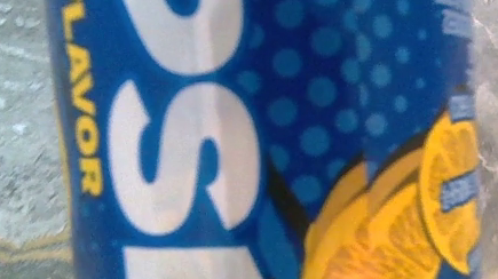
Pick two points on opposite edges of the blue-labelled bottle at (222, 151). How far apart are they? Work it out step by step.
Actual size ≈ 5.3 cm
Opposite edges: (65, 164), (475, 131)
Apparent size = √((475 - 65)² + (164 - 131)²) = 411 px
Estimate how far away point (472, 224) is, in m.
0.059
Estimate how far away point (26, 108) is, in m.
0.095
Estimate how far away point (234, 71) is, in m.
0.047
